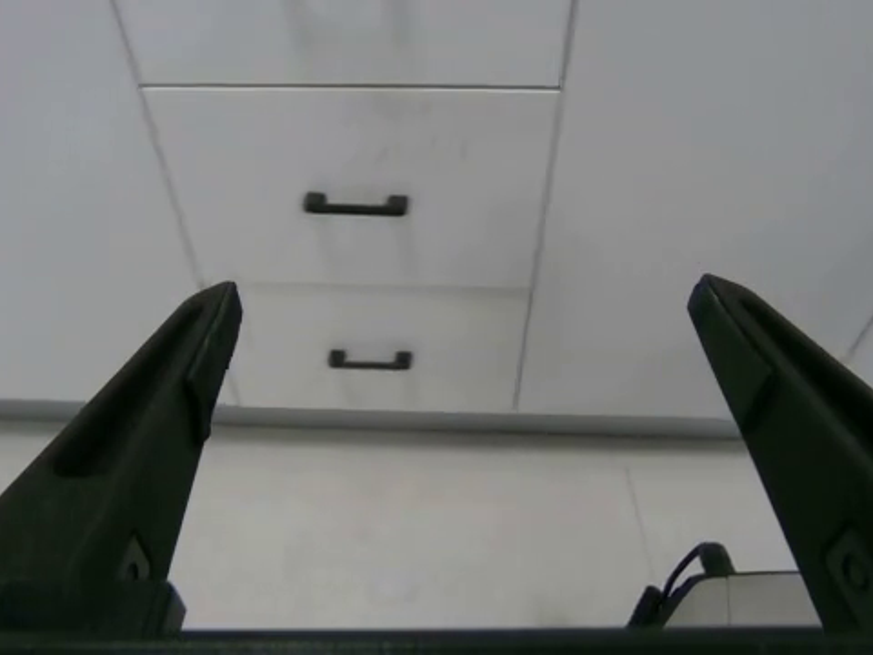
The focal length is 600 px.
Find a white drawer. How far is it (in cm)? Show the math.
Location: (448, 148)
Edges: (174, 184), (543, 190)
Apparent size = sqrt((543 - 174)**2 + (190 - 184)**2) = 369 px
Real size ~ 35.8 cm
Depth = focal length * real size / apparent size = 600 * 35.8 / 369 = 58.2 cm
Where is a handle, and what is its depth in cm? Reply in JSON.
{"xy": [317, 206], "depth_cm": 57.3}
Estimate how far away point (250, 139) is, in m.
0.551
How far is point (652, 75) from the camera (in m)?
0.505
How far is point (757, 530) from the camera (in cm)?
78.7
